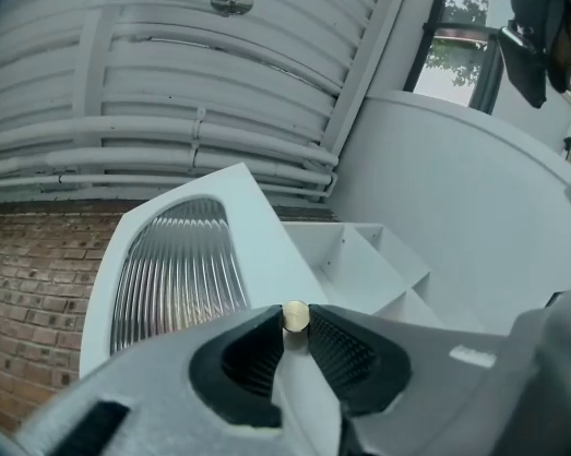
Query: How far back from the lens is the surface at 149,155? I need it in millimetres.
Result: Estimated at 654 millimetres.
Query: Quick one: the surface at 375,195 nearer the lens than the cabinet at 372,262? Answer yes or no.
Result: no
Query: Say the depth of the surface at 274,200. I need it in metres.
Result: It's roughly 1.272 metres from the lens.
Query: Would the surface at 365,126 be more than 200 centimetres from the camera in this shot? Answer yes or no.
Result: no
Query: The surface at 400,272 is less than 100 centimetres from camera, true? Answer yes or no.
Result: yes
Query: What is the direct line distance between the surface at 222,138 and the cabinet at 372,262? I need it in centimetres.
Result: That's roughly 90.2 centimetres.
